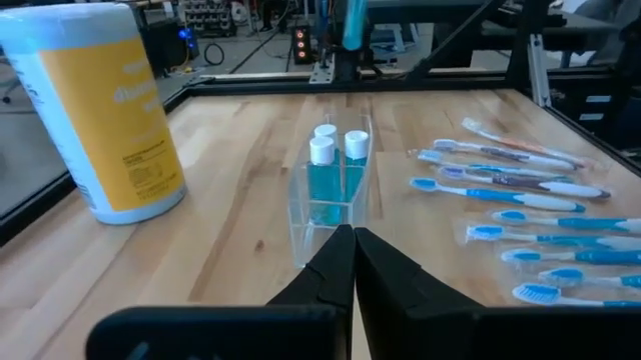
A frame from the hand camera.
Input: How far forward must the end effector still travel before its fingertips draw level with the station at (337, 190)?
Output: 8.5 inches.
